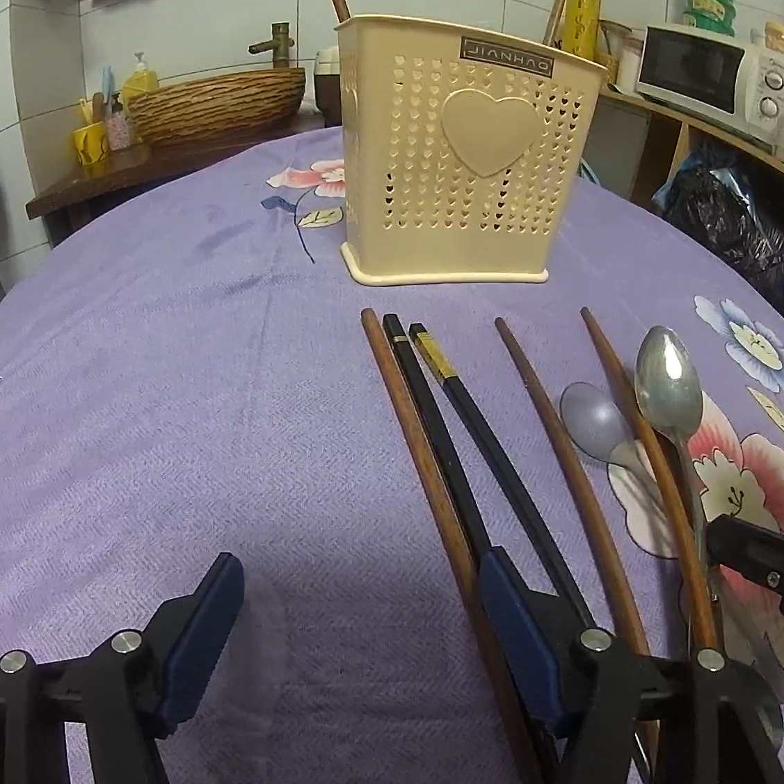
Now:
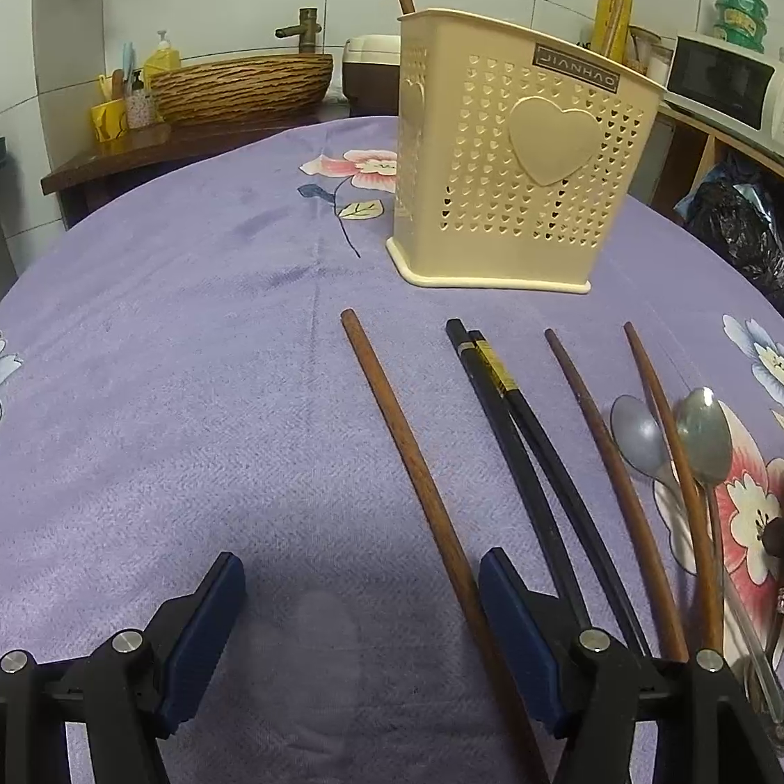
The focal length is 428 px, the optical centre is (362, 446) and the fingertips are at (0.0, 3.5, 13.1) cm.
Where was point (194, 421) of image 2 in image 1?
[148, 424]
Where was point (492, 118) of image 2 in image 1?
[425, 114]
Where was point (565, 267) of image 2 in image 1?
[518, 257]
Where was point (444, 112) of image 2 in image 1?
[376, 113]
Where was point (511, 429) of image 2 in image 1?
[450, 416]
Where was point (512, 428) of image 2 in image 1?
[450, 415]
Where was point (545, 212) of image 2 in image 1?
[490, 203]
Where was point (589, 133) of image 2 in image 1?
[527, 120]
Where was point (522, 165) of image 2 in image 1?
[461, 158]
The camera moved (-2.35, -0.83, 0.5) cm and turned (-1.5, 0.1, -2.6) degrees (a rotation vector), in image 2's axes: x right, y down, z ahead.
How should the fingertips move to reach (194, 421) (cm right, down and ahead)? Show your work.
Same point in image 1: (148, 424)
Lens distortion: too large to triangulate
Depth ≈ 15.7 cm
Right of the camera ≈ -6.5 cm
Down from the camera ≈ -0.9 cm
From the fingertips = (right, down, depth) - fingertips = (-6.5, -0.9, 15.7) - (0.0, 3.5, 13.1) = (-6.5, -4.4, 2.6) cm
If I closed now, would that point be between the fingertips? no
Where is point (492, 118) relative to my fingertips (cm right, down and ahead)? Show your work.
Same point in image 1: (425, 114)
Lens distortion: too large to triangulate
Depth ≈ 14.8 cm
Right of the camera ≈ 6.0 cm
Down from the camera ≈ -15.2 cm
From the fingertips = (right, down, depth) - fingertips = (6.0, -15.2, 14.8) - (0.0, 3.5, 13.1) = (6.0, -18.7, 1.7) cm
If I closed now, would that point be between the fingertips? no
